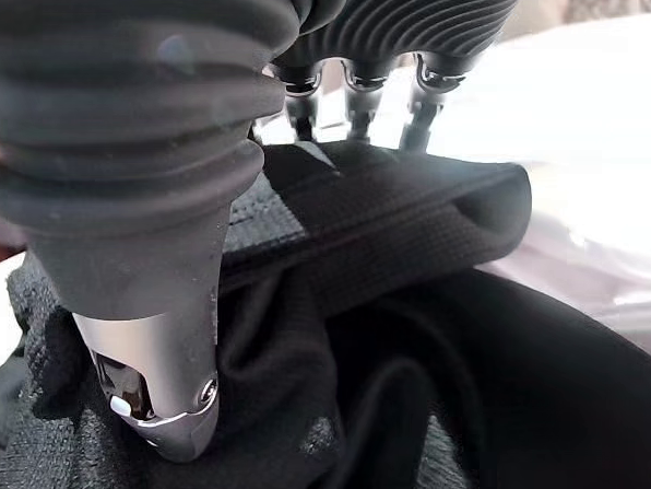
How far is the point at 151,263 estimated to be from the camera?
58 mm

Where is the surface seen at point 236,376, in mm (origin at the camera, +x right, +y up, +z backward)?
(-21, -31, -79)

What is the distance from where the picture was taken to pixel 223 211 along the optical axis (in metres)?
0.06

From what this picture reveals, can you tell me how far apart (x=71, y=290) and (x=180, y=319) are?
0.75 inches

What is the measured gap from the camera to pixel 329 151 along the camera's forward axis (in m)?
0.11

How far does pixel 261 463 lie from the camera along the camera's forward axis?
0.08 metres

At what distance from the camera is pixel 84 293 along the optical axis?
0.190 ft

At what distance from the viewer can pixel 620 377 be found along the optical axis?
0.10m

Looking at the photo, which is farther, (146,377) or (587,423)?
(587,423)

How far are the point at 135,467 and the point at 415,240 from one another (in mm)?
91

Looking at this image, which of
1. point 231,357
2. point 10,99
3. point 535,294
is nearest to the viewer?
point 10,99

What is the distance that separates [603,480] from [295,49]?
14.1cm

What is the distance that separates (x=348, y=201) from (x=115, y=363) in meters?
0.07

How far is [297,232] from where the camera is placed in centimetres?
8.9

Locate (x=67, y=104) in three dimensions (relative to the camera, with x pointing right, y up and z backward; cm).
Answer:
(-3.4, 1.8, -4.4)

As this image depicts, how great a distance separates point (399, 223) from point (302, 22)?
2.19 inches

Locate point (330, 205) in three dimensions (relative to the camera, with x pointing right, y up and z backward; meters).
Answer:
(0.001, 0.011, -0.095)

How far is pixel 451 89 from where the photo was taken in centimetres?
15.2

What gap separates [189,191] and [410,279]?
71 millimetres

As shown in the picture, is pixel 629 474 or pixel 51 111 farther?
pixel 629 474

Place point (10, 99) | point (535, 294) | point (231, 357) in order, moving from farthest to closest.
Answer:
point (535, 294) > point (231, 357) > point (10, 99)

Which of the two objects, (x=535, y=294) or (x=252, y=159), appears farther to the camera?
(x=535, y=294)

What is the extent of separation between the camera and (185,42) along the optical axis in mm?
47
